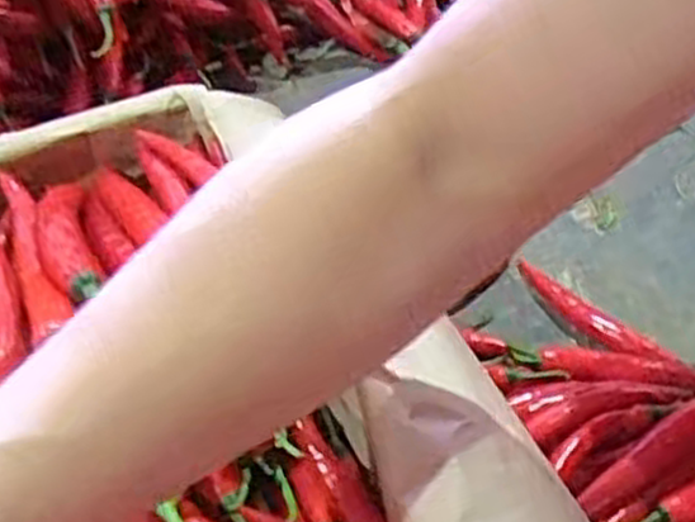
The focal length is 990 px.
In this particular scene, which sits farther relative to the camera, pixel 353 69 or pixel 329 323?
pixel 353 69

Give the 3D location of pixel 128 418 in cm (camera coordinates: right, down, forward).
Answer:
(-5.9, 4.3, 27.3)

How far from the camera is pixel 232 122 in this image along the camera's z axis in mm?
522

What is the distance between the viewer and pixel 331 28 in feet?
2.920

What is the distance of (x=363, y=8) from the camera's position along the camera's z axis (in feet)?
2.951

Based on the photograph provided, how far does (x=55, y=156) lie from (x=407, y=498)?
261mm

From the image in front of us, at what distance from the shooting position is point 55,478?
0.266m

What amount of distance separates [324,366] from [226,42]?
1.953ft

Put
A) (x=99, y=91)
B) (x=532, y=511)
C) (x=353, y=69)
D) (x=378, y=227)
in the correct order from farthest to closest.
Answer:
(x=353, y=69), (x=99, y=91), (x=532, y=511), (x=378, y=227)

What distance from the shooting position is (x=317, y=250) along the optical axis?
29.0 cm

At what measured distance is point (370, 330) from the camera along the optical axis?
305 millimetres

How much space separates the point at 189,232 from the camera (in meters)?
0.289

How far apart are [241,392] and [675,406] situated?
378 millimetres

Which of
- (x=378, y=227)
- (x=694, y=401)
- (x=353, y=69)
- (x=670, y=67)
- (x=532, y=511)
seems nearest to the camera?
(x=670, y=67)

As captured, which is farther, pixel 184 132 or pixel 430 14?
pixel 430 14

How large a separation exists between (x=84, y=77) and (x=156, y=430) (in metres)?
0.563

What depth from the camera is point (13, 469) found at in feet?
0.861

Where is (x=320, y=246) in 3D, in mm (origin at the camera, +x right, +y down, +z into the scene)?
(-8, -4, 290)

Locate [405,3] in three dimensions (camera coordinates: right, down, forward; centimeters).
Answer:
(5.4, -23.8, 91.6)

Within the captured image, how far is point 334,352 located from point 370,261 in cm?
3.0

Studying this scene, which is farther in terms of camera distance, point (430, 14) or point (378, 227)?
point (430, 14)

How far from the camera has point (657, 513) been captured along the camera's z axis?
54.1 cm

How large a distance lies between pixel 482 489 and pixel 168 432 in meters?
0.143
